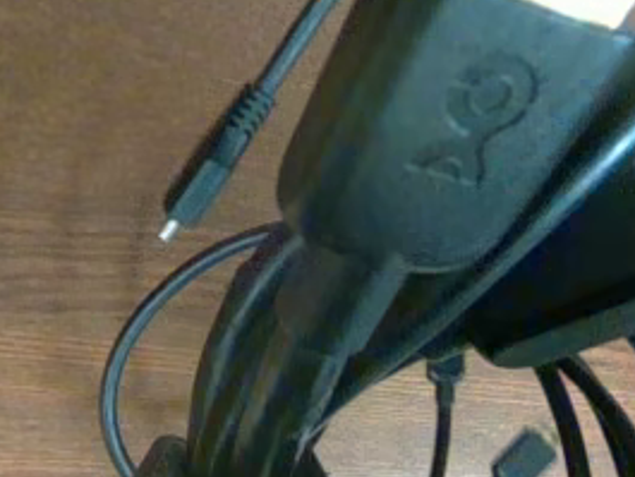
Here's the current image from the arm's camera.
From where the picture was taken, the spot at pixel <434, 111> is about 6.5 centimeters away.
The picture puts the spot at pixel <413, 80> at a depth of 6.4 centimeters.
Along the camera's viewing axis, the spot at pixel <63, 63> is 31.0 centimeters out.
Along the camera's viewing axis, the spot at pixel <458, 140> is 6.7 centimeters out.
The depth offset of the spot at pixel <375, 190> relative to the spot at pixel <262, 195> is -27.6 centimeters.
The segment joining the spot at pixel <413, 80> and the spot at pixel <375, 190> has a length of 1.0 centimeters.
